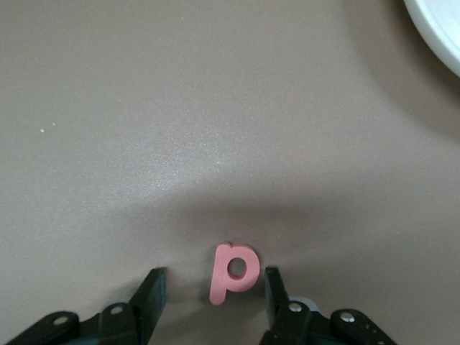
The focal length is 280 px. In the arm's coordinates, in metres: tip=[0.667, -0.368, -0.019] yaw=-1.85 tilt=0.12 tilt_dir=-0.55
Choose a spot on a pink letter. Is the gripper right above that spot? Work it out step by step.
Pink letter: pixel (223, 282)
Where the gripper would land: (214, 280)
Offset right in the picture ~ 0.005 m
Offset up in the picture ~ 0.004 m
Picture right, in the arm's axes = (cos(yaw), sin(yaw)) = (cos(-1.85), sin(-1.85)) = (-0.276, -0.961)
Picture up, in the arm's axes = (-sin(yaw), cos(yaw)) = (0.961, -0.276)
Move = offset right * picture right + offset up * picture up = 0.005 * (-0.276, -0.961) + 0.004 * (0.961, -0.276) = (0.002, -0.006) m
Target = tip + move = (0.667, -0.368) + (0.002, -0.006) = (0.669, -0.374) m
Length of the move = sqrt(0.002**2 + (-0.006)**2) = 0.006 m
Lined up (within 0.02 m)? 0.006 < 0.02, so yes
